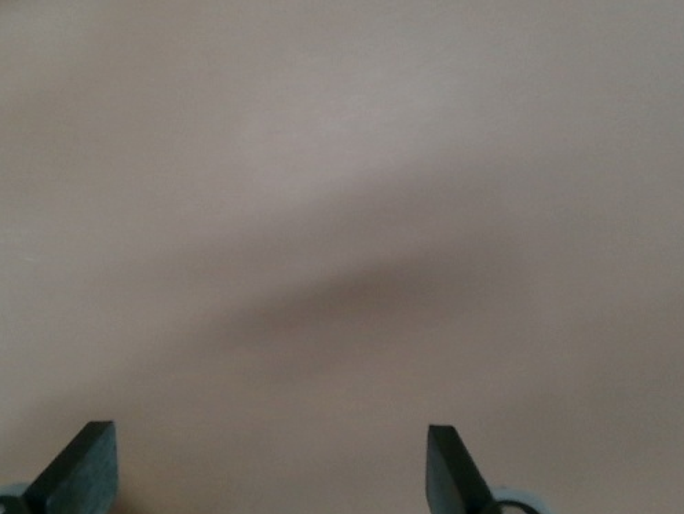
What distance separates the spot at <204, 69> from the spot at <392, 32>, in millimeters?
Answer:
Going straight from the spot at <204, 69> to the spot at <392, 32> covers 164 mm.
What distance separates the spot at <392, 32> from the camera, in millimeters?
Answer:
The camera is separated from the spot at <392, 32> by 442 mm.
When you look at this photo, can you tell me which of the two, the spot at <172, 455> or the spot at <584, 106>, is positioned farther away from the camera that took it?
Answer:
Between the spot at <172, 455> and the spot at <584, 106>, the one lying at greater depth is the spot at <172, 455>.
how far away is the spot at <458, 94> from the spot at <677, 243>
Report lengths in millimeters.
Answer:
In the real scene, the spot at <677, 243> and the spot at <458, 94> are separated by 227 mm, point to point.
What is the true 3D distance from the spot at <584, 106> to the spot at <172, 455>, in millimeters?
Answer:
The distance of the spot at <584, 106> from the spot at <172, 455> is about 494 mm.
